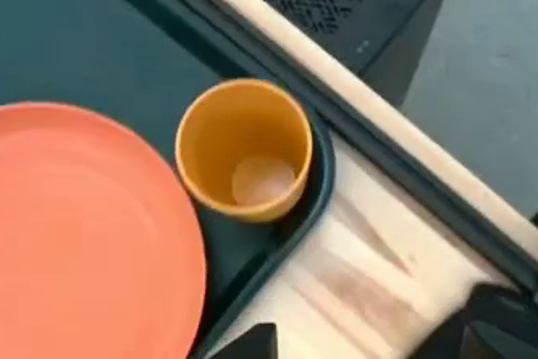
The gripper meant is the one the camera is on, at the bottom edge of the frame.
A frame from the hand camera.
Need to align with the cup at x=244, y=130: what's my horizontal and vertical correction? (Unit: m) Return JSON. Use signs: + is left and down.
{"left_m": 0.06, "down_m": -0.01}
If the end effector travels 0.4 metres straight along where it's pointed, does it stop short of the cup at x=244, y=130? Return JSON.
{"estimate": false}
